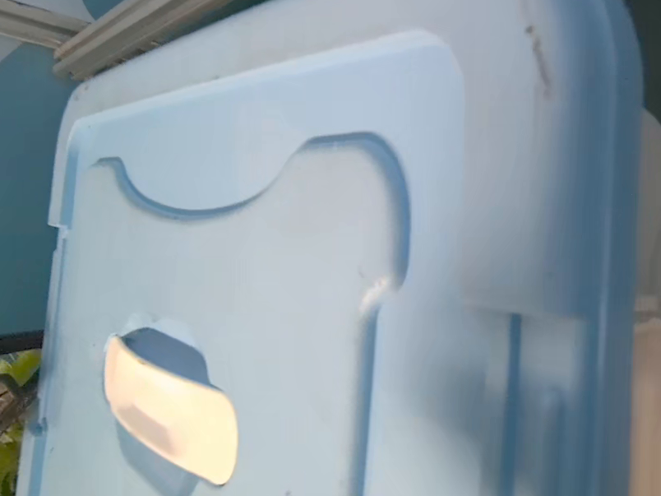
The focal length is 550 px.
Compute the depth of the surface at [561, 156] in camera coordinates.
(a) 0.15 m
(b) 0.08 m
(c) 0.27 m
=> b
Give the depth of the surface at [522, 344] relative to the camera.
(a) 0.01 m
(b) 0.03 m
(c) 0.09 m
(d) 0.05 m
=> c
Depth of the surface at [176, 352] from the viewer?
(a) 0.21 m
(b) 0.04 m
(c) 0.07 m
(d) 0.12 m
=> a
How far away does the surface at [291, 7] sit from the point where this was shot?
(a) 1.60 m
(b) 0.15 m
(c) 0.33 m
(d) 0.73 m
=> b
I want to know how far the surface at [476, 53] is from the camera.
(a) 0.09 m
(b) 0.05 m
=> a
Check if the surface at [334, 34] is closer to camera than the surface at [232, 344].
(a) Yes
(b) No
=> a
Measure the surface at [176, 352] to the surface at [522, 344], straight line.
(a) 0.14 m
(b) 0.26 m
=> a
